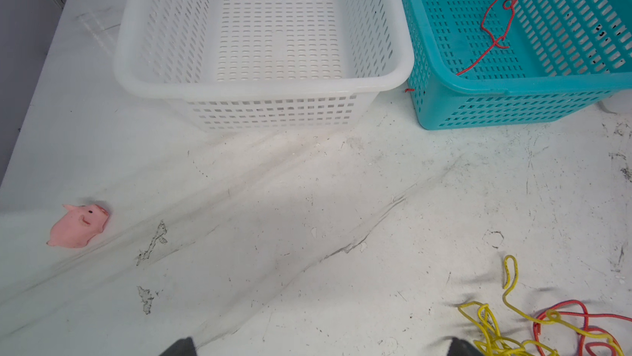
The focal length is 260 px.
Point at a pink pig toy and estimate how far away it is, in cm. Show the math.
Position in the image: (78, 226)
Opposite edges: (77, 206), (77, 247)
Span in pixels = 247 - 206 = 41 px
True span ~ 3.9 cm
Depth = focal length * true span / span in pixels = 260 * 3.9 / 41 = 24.7 cm
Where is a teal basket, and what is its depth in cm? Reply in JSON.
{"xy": [589, 41], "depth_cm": 31.5}
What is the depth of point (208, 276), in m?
0.263
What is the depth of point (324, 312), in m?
0.255
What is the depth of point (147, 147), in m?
0.310
